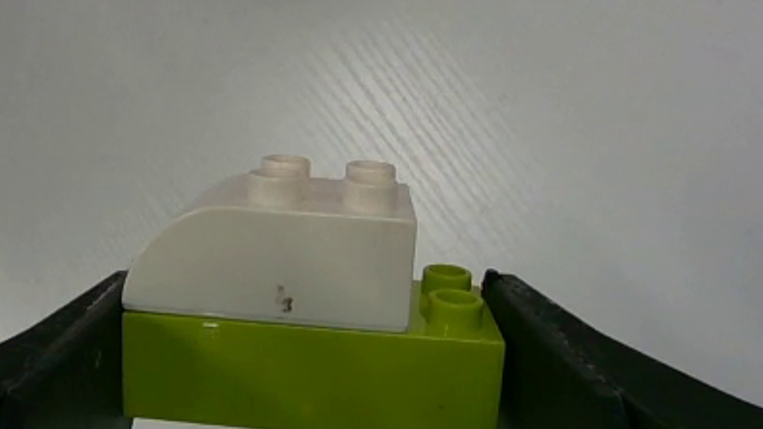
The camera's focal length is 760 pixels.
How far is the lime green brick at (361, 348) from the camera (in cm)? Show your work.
Actual size ≈ 6.2 cm
Endpoints: (125, 330), (502, 360)
Size in pixels = sqrt((502 - 125)^2 + (360 - 330)^2) = 378 px
Depth = focal length * actual size / size in pixels = 760 * 6.2 / 378 = 12.5 cm
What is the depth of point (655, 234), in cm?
30.6
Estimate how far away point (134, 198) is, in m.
0.315
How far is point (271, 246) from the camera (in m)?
0.121
